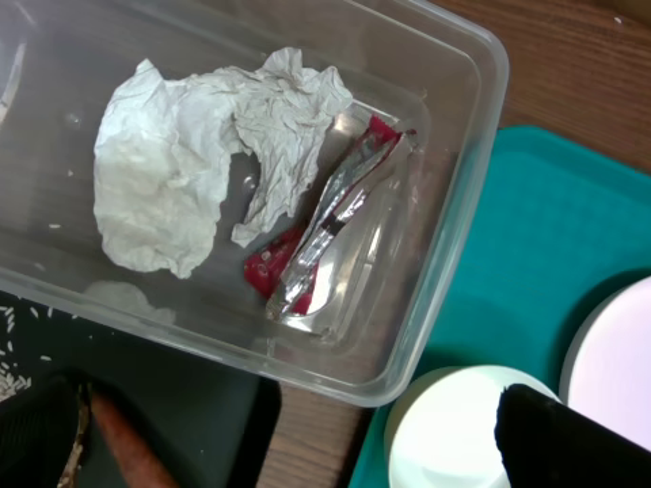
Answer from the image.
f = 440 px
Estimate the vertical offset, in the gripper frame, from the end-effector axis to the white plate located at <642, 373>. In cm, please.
15.8 centimetres down
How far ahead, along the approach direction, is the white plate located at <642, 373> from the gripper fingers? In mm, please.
about 181 millimetres
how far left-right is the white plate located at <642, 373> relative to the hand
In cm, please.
26.6 centimetres right
